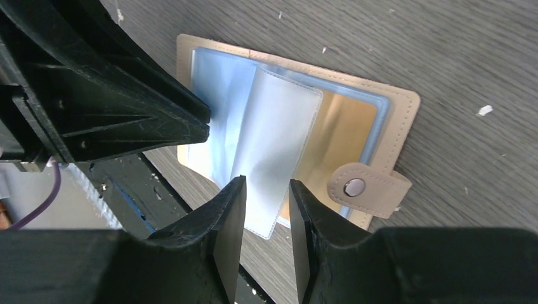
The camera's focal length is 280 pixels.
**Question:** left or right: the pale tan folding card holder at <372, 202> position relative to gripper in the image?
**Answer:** right

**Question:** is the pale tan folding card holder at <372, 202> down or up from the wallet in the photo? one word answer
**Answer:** down

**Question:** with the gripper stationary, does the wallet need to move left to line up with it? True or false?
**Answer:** true

